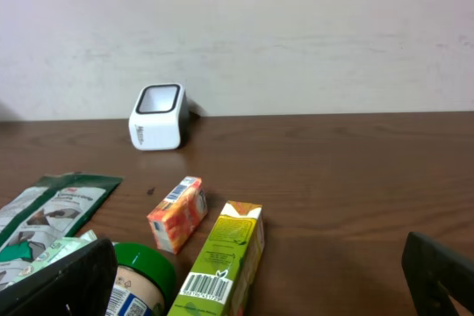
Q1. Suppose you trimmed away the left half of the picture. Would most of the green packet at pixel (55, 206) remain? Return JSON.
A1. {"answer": "no"}

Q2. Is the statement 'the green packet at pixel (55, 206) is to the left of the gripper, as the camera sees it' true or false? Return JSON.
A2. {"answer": "true"}

